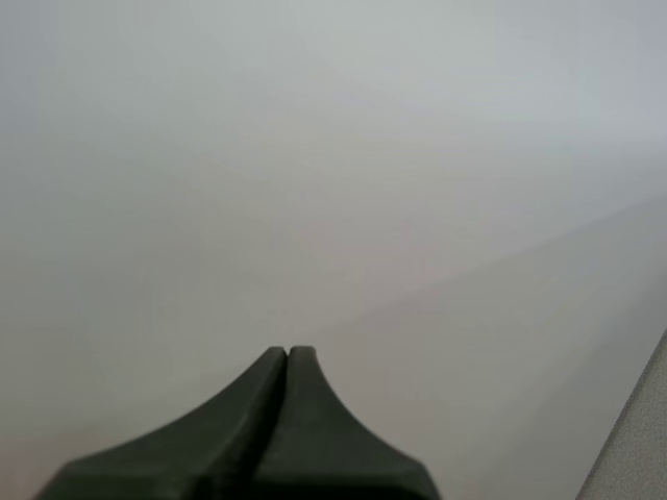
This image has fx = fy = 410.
Figure out the depth difference between the spot at pixel (373, 358) and the closer spot at pixel (532, 63) -> 0.083 m
From where the camera is, is the spot at pixel (554, 275) the more distant one compared to the spot at pixel (164, 123)? Answer yes or no. -> yes
what depth is the spot at pixel (570, 294) at -> 0.421 m
Guess how far the spot at pixel (566, 220) is from the lens. -> 0.396 m
How far into the scene is the spot at pixel (554, 442), counting from the camera? -> 0.479 m
